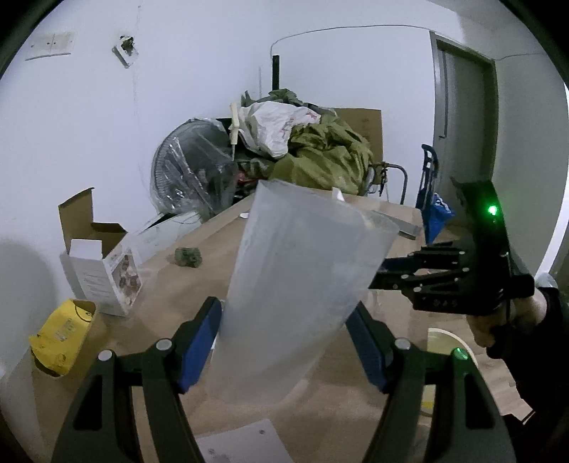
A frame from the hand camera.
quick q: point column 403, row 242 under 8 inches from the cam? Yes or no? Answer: no
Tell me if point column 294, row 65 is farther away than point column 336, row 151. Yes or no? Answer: yes
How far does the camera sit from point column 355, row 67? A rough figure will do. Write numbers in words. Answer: fifty-six inches
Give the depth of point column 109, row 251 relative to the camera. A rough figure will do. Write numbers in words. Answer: eleven inches
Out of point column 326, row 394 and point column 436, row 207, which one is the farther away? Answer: point column 436, row 207
